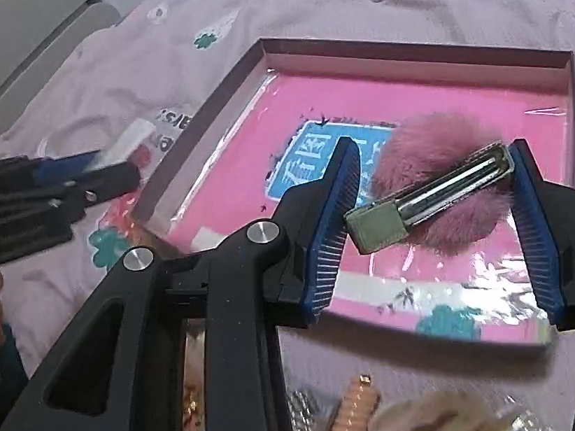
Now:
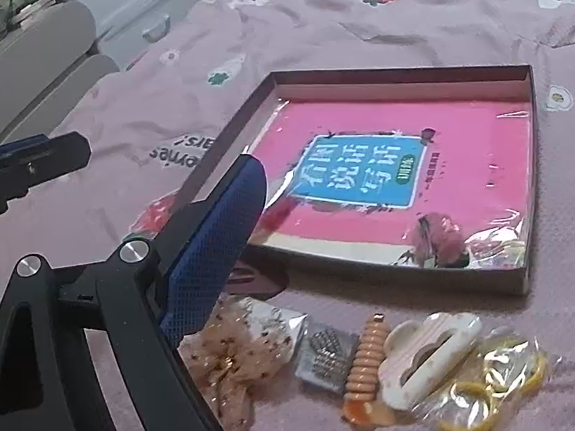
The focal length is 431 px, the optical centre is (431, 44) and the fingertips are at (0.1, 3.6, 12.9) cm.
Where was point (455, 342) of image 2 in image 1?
[456, 427]
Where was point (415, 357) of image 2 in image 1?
out of view
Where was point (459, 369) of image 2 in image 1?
out of view
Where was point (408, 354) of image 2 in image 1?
out of view
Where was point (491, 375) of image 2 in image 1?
out of view
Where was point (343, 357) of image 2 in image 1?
[321, 420]
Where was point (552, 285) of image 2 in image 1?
out of view
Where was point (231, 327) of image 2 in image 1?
[193, 371]
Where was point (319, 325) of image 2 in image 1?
[296, 380]
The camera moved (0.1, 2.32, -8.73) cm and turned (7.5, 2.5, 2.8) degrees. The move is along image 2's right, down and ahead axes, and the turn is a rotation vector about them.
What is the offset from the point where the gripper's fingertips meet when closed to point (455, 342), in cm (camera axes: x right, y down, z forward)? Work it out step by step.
Match in image 1: (456, 427)
Lens distortion: too large to triangulate
Depth ≈ 20.5 cm
Right of the camera ≈ 1.3 cm
Down from the camera ≈ 17.2 cm
Offset = (right, down, depth) - fingertips = (1.3, 17.2, 20.5) - (0.1, 3.6, 12.9) = (1.2, 13.6, 7.6) cm
Would closing now pinch that exact spot? no
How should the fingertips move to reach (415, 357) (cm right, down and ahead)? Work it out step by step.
Match in image 1: out of view, so can't triangulate
Depth ≈ 20.2 cm
Right of the camera ≈ -0.9 cm
Down from the camera ≈ 18.2 cm
Offset = (right, down, depth) - fingertips = (-0.9, 18.2, 20.2) - (0.1, 3.6, 12.9) = (-1.0, 14.6, 7.3) cm
Would closing now pinch that exact spot? no
